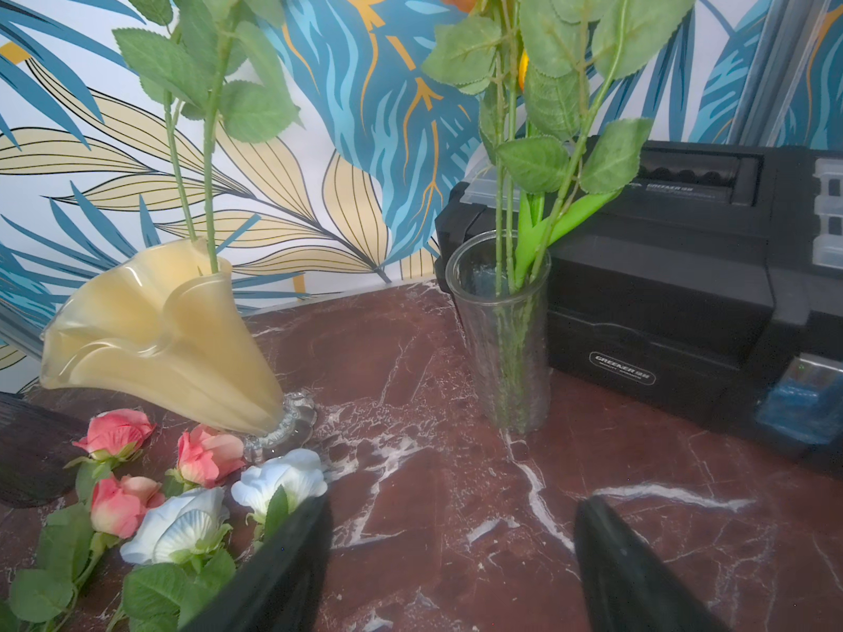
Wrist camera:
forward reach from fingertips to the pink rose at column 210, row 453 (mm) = 221
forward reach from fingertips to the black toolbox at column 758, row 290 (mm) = 156
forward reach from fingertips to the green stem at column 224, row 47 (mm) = 177
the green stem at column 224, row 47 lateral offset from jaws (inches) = left by 5.1
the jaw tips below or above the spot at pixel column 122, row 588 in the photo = above
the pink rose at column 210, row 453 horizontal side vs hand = left
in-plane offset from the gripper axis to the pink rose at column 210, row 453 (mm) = left by 267, down by 219
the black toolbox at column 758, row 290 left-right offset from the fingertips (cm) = right by 20.5
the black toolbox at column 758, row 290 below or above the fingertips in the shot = above
